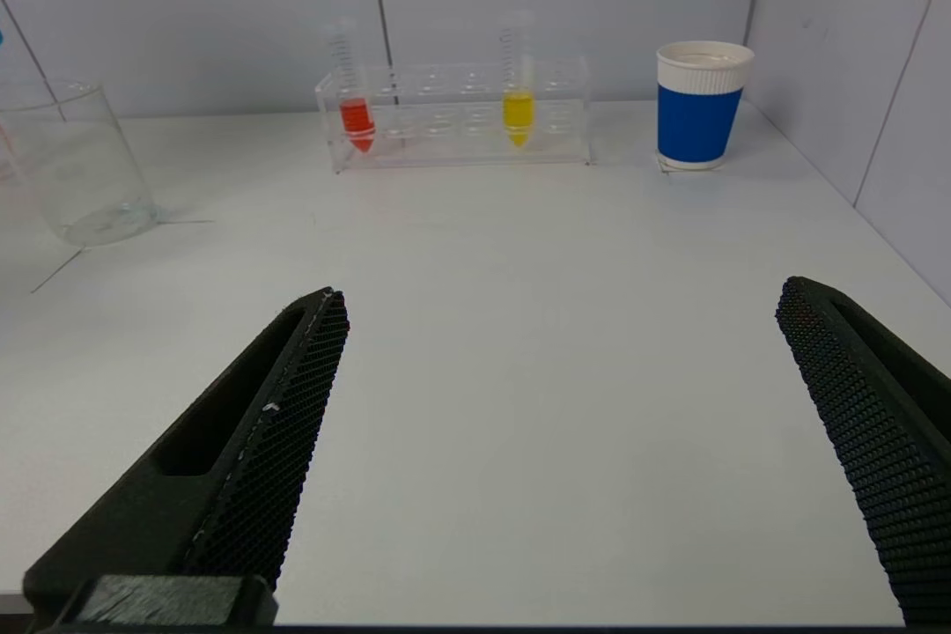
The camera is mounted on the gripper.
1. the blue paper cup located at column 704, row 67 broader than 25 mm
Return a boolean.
True
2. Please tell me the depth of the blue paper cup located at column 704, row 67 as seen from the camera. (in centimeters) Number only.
44.0
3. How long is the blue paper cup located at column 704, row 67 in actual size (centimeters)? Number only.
10.7
